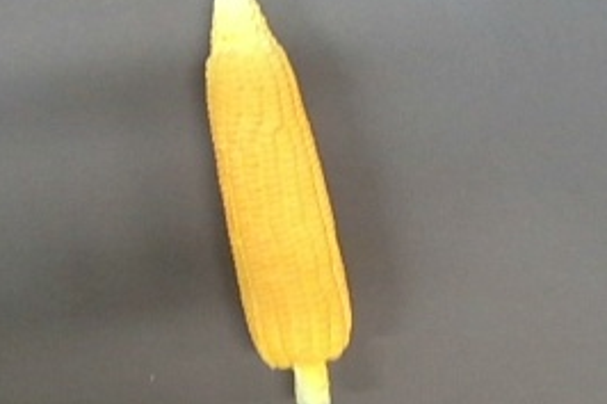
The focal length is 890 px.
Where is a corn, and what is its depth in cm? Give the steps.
Pixel: (277, 202)
Edges: (223, 207), (326, 186)
Size in the image = sqrt((326 - 223)^2 + (207 - 186)^2) = 105 px
Actual size: about 4.7 cm
Depth = focal length * actual size / size in the image = 890 * 4.7 / 105 = 39.8 cm
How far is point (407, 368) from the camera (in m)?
0.441
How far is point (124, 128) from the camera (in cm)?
42.6
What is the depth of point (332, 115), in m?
0.419
